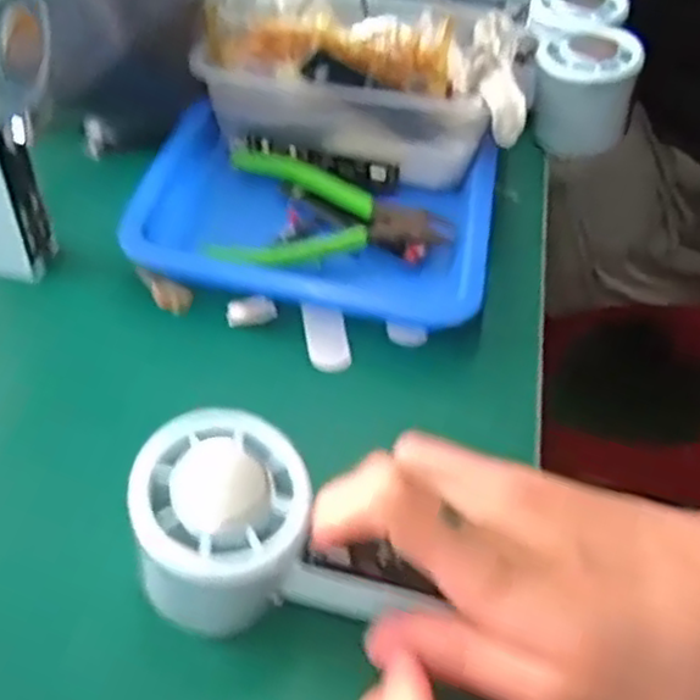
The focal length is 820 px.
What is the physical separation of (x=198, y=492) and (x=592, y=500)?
0.428 feet

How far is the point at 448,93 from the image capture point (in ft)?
1.381

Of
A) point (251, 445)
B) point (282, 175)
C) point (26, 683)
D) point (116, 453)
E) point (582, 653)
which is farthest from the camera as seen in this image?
point (282, 175)

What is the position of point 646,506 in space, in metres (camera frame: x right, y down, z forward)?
(0.099, 0.052, 0.285)

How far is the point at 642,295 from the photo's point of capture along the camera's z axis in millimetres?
750

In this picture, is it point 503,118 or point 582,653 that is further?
point 503,118

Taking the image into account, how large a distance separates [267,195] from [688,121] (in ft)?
1.523

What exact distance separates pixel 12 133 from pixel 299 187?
153 millimetres

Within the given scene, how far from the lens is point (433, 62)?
0.407m

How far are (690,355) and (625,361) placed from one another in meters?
0.123

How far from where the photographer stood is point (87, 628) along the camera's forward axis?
0.337 meters

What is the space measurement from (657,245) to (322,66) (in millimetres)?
444

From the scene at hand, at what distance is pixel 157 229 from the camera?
15.11 inches

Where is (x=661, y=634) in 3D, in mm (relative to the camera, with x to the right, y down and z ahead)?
(89, 81, 246)

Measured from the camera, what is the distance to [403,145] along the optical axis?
16.99 inches

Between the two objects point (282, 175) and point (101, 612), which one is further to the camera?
point (282, 175)

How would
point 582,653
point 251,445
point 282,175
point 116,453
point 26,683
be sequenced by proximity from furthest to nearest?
point 282,175 > point 116,453 > point 26,683 > point 251,445 > point 582,653

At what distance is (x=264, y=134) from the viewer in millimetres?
436

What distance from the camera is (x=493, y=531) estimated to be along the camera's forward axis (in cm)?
25.9

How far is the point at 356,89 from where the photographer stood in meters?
0.402

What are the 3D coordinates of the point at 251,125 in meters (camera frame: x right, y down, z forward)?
(-0.053, -0.121, 0.431)

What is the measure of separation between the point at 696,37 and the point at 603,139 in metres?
0.336

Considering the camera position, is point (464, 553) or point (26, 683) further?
point (26, 683)
